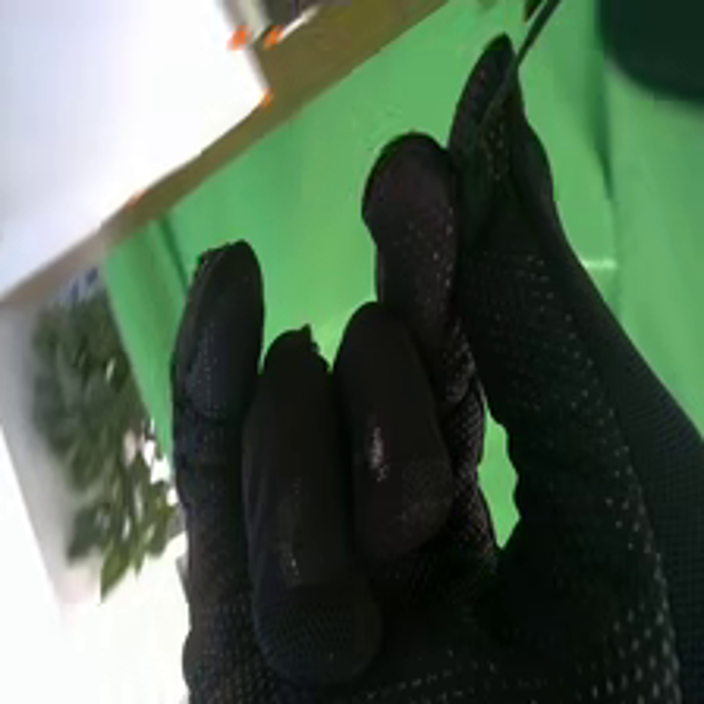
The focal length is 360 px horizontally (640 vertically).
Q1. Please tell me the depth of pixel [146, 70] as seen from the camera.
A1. 20.7 cm

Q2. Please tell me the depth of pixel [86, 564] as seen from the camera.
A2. 253.2 cm

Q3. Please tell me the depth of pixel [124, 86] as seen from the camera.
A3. 20.7 cm

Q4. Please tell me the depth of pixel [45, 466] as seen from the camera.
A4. 237.3 cm

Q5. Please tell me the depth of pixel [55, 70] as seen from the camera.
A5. 17.5 cm

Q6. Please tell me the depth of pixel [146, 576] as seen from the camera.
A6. 283.7 cm

